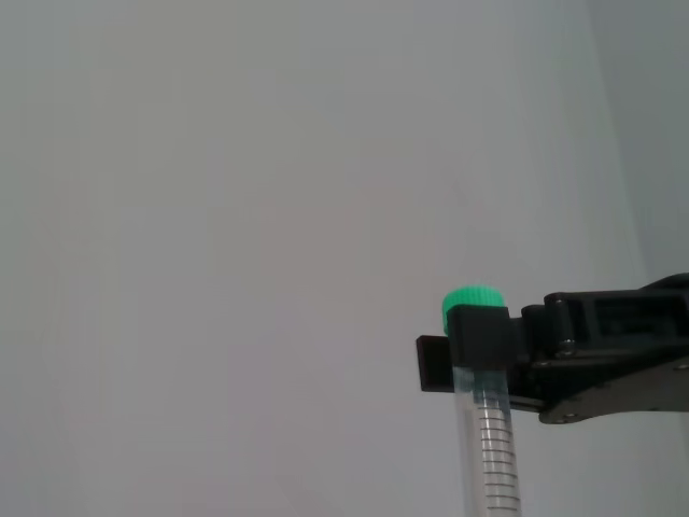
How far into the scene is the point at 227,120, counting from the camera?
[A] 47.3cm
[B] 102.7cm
A

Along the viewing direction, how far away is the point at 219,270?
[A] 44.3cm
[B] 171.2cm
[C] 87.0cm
A

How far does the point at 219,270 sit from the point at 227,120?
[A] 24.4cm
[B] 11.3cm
B

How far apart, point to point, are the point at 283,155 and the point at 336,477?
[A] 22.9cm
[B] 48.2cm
A

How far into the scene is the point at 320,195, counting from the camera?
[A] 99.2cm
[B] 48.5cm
B

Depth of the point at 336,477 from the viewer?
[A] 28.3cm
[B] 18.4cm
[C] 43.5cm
C

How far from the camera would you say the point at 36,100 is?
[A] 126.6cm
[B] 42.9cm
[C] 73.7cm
B

